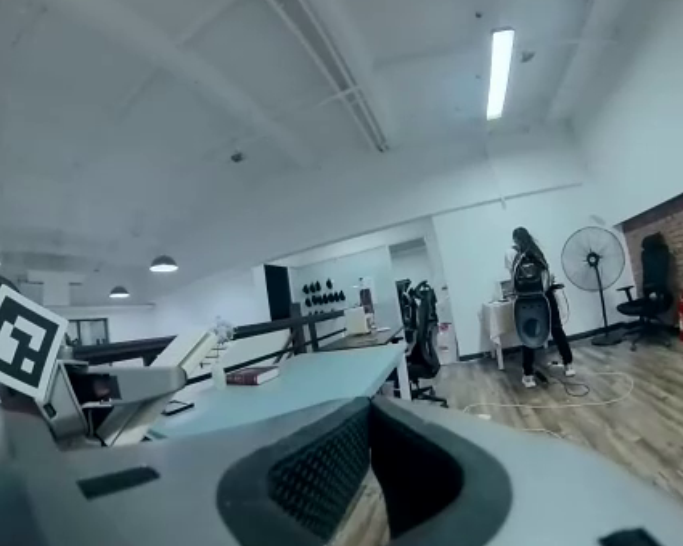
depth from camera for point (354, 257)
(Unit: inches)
roughly 207.1 inches
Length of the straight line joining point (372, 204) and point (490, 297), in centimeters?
roughly 209.1 centimeters
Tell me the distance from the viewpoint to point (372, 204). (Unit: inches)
roughly 135.5 inches
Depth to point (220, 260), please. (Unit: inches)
roughly 177.3 inches
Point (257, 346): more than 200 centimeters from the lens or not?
yes
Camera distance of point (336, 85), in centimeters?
roughly 220.4 centimeters
